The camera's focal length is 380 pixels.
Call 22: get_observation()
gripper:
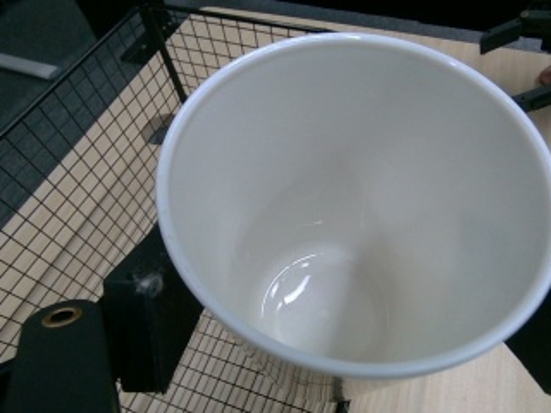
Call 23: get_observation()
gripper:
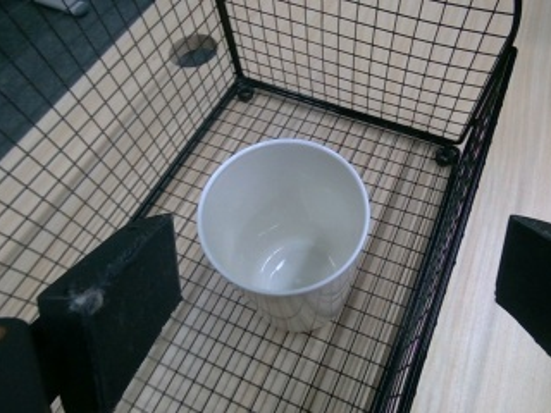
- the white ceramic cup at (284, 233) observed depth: 25 centimetres
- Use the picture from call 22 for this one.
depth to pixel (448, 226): 8 centimetres
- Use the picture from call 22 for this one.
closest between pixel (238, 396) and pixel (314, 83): Pixel (314, 83)
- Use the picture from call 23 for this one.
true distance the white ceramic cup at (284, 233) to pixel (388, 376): 11 centimetres
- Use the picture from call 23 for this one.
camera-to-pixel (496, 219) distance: 26 centimetres
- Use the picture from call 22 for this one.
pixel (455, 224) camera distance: 8 centimetres
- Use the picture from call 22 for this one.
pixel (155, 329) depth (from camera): 7 centimetres
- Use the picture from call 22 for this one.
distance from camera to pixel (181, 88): 34 centimetres
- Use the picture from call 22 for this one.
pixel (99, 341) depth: 6 centimetres
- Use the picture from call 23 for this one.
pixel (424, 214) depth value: 26 centimetres
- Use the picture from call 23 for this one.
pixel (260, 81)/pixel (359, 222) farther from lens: Pixel (260, 81)
